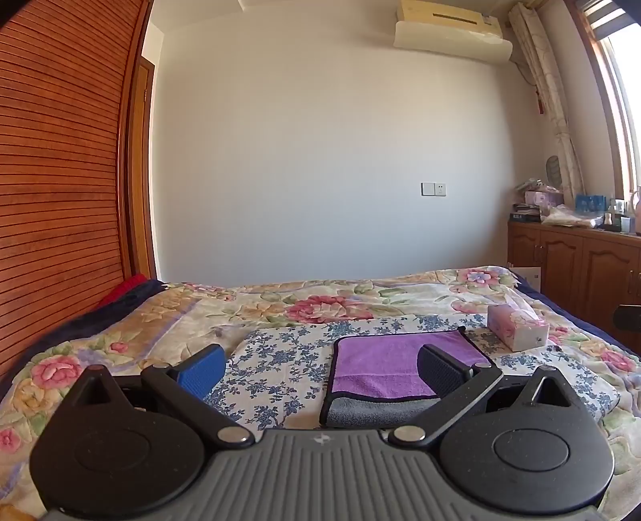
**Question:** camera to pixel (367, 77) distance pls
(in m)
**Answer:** I'd say 1.612 m.

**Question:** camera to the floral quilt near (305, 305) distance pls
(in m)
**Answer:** I'd say 0.953 m.

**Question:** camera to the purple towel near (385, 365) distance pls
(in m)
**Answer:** I'd say 0.494 m.

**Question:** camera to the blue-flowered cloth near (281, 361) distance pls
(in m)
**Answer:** I'd say 0.542 m.

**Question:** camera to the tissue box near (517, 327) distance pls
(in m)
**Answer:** I'd say 0.478 m.

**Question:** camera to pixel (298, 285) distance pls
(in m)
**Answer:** I'd say 1.120 m.

